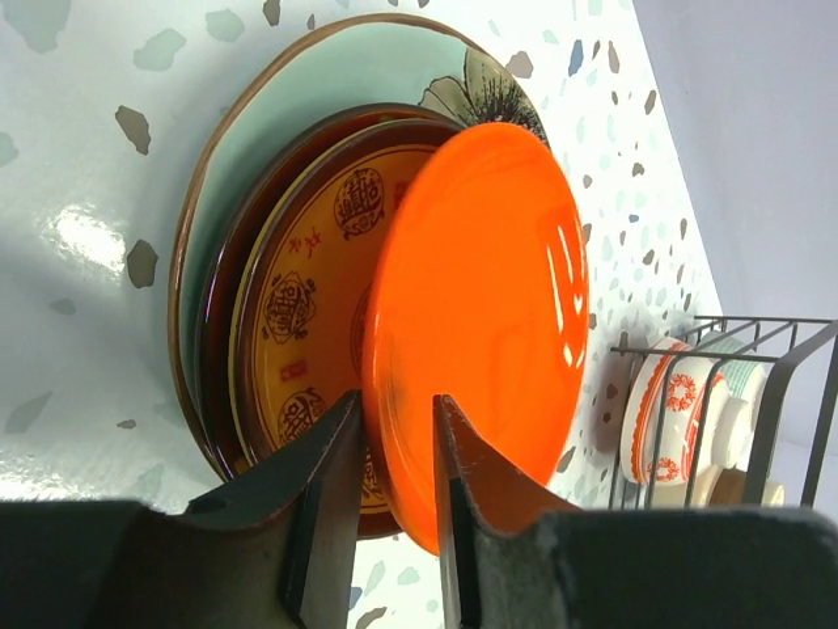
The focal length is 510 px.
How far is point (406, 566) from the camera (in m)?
0.258
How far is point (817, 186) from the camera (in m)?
0.389
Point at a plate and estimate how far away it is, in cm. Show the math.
Position in the image: (301, 300)
Edge pixels: (252, 453), (381, 124)
Size in pixels = √((381 - 252)² + (453 - 124)²) = 353 px
Actual size ≈ 10.7 cm
Distance from the camera = focal length × actual size / size in pixels = 510 × 10.7 / 353 = 15.5 cm
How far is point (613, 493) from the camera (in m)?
0.425
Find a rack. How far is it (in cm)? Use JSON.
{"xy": [781, 367], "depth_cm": 28.2}
